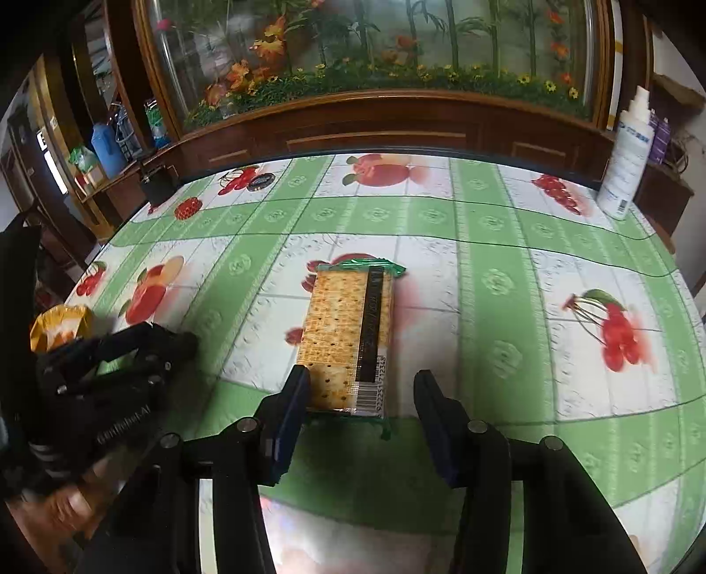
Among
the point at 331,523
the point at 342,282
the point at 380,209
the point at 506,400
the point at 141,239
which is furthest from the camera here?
the point at 141,239

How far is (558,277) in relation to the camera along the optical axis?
163 mm

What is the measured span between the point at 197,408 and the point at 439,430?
0.14m

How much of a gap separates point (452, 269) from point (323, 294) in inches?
3.56

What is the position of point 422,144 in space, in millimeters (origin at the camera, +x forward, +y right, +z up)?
(838, 227, 573)

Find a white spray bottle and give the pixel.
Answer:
[629,163]

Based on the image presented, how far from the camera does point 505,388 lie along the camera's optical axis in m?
0.12

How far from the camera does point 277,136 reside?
877 mm

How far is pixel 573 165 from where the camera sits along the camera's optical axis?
0.71 meters

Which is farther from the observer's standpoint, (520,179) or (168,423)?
(520,179)

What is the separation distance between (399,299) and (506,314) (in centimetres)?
6.9

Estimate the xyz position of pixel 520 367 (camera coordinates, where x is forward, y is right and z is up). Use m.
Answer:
(0.131, 0.090, -0.036)

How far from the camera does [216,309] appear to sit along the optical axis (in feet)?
0.60

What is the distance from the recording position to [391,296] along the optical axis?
0.15 metres

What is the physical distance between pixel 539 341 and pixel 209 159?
132.2 cm

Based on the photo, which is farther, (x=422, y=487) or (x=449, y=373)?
(x=449, y=373)

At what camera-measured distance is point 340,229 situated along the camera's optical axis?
21.7cm

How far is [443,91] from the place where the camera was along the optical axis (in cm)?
67.2
